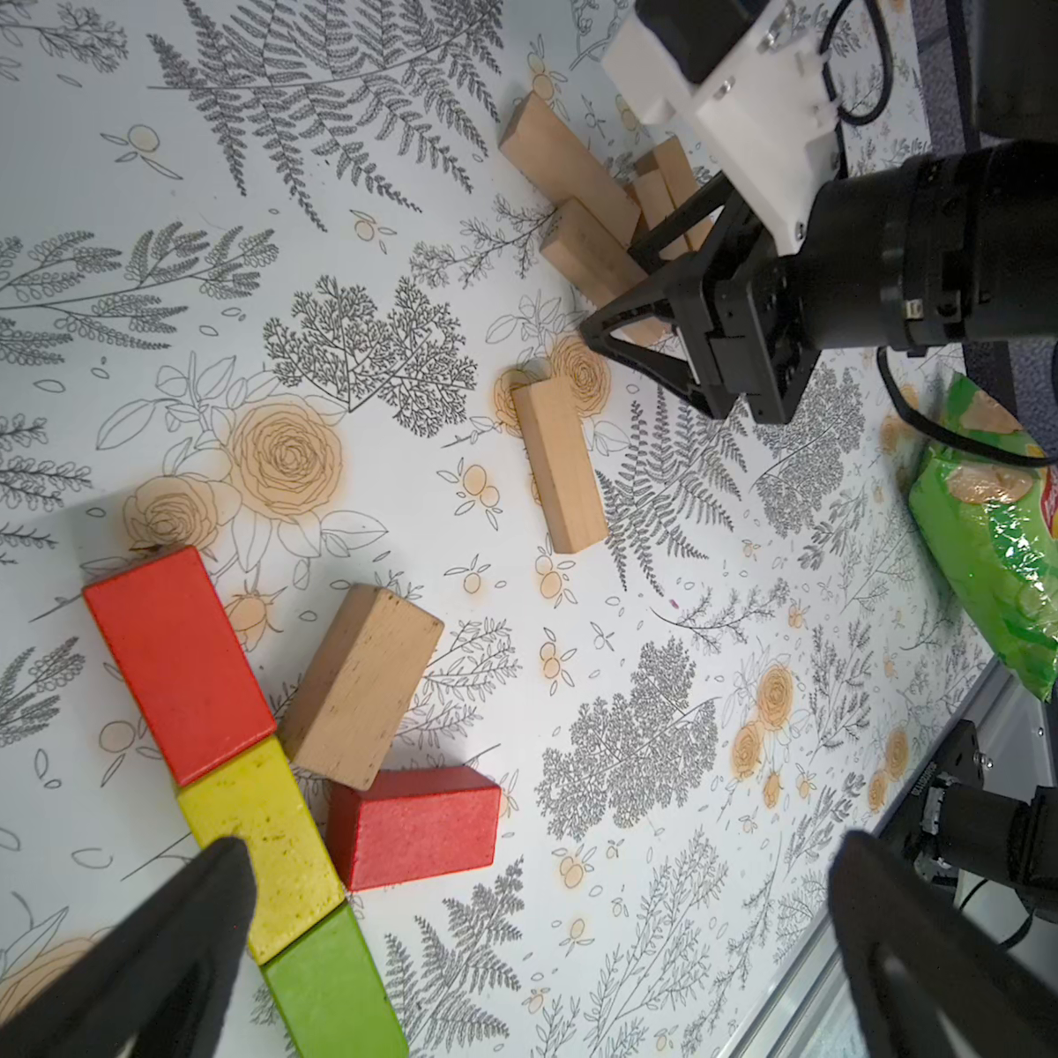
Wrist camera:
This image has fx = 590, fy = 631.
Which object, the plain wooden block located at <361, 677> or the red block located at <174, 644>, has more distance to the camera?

The plain wooden block, by depth.

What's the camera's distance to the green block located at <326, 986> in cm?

I'd say 19.1 centimetres.

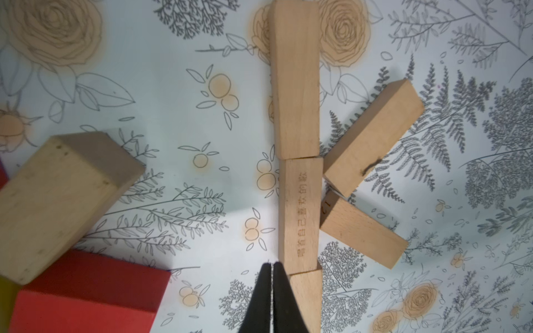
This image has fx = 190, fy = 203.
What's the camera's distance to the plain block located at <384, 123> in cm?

I'd say 11.8 centimetres.

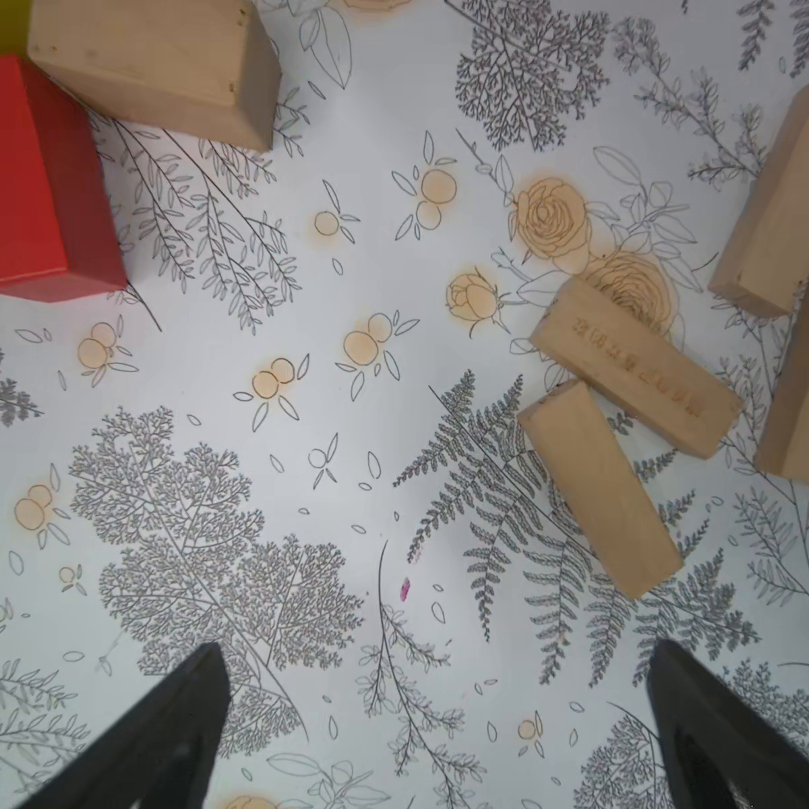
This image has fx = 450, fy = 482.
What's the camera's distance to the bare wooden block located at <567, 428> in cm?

I'd say 16.2 centimetres.

